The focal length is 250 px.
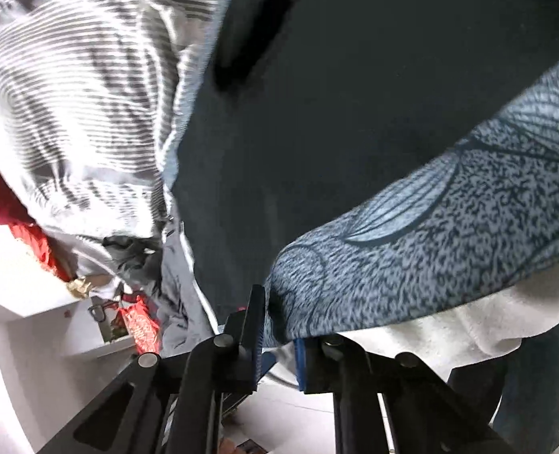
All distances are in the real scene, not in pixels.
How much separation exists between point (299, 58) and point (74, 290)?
4.533 feet

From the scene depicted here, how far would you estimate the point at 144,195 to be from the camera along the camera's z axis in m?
0.542

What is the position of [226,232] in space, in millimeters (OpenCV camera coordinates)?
(-53, 5, 245)

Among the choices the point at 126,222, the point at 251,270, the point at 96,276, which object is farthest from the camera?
the point at 96,276

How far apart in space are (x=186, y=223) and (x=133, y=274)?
0.502m

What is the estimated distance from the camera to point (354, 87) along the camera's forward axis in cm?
10.2

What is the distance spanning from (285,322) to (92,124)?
49.9 cm

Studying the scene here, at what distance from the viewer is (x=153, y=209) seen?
594 millimetres

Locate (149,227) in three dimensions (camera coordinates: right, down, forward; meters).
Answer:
(-0.384, 0.002, 0.662)

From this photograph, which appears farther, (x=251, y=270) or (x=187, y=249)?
(x=187, y=249)

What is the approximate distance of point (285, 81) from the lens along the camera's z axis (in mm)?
140

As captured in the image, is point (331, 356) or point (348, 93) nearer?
point (331, 356)

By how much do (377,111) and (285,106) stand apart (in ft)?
0.219

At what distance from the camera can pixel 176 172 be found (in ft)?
1.258

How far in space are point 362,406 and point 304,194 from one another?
115mm

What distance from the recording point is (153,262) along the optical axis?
77.4cm

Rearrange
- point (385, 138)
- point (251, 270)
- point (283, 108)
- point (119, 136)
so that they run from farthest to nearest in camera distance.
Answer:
point (119, 136) → point (251, 270) → point (283, 108) → point (385, 138)

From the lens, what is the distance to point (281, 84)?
0.471 ft

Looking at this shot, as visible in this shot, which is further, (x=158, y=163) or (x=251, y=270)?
(x=158, y=163)

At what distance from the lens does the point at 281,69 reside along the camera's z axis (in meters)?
0.141

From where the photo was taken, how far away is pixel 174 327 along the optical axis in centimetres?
72.4

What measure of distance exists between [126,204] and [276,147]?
1.867ft

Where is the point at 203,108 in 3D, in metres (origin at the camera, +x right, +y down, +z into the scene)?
(-0.089, -0.140, 0.259)
